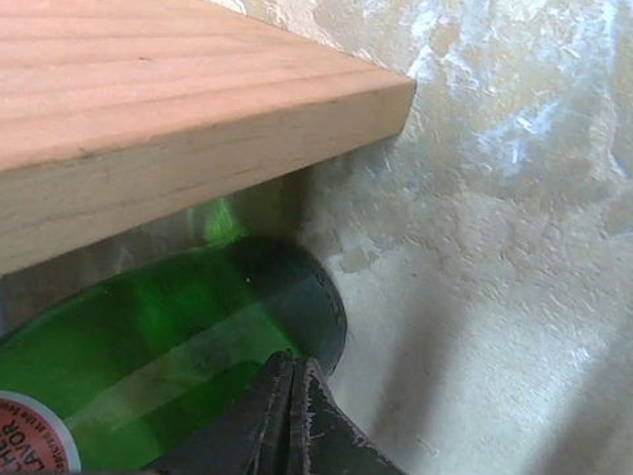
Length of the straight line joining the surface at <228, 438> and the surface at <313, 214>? 107 mm.
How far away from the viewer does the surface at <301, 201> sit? 187 mm.
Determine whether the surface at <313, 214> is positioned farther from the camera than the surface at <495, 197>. Yes.
